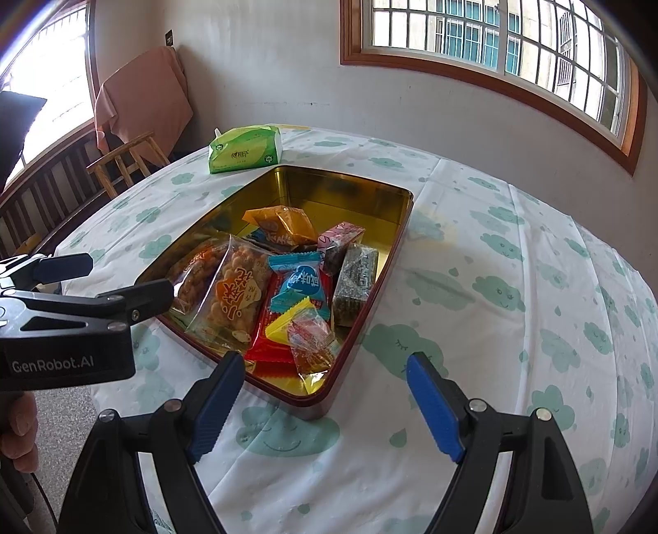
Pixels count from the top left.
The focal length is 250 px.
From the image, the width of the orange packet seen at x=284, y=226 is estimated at 0.038m.
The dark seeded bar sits 0.181m from the camera.
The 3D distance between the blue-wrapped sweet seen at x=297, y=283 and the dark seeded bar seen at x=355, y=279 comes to 0.041m.
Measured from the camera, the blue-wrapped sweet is 0.175m away.
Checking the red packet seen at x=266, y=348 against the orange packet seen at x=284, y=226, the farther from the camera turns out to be the orange packet.
